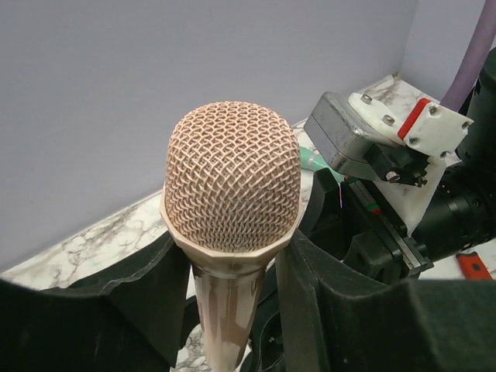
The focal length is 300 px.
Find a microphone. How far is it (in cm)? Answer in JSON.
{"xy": [231, 208], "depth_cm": 8.9}
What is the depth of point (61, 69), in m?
0.453
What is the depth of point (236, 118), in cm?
9.4
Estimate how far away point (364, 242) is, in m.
0.165
